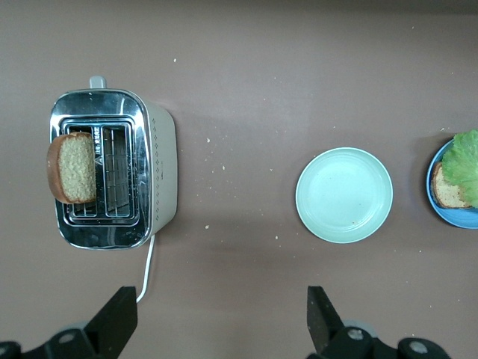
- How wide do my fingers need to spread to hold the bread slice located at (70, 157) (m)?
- 0.070 meters
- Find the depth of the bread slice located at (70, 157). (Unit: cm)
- 41.0 centimeters
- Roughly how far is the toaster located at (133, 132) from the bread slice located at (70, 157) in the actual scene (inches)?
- 3.7 inches
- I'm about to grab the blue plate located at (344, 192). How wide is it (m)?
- 0.197 meters
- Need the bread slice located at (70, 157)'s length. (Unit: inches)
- 3.9 inches
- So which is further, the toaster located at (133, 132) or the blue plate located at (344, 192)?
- the blue plate
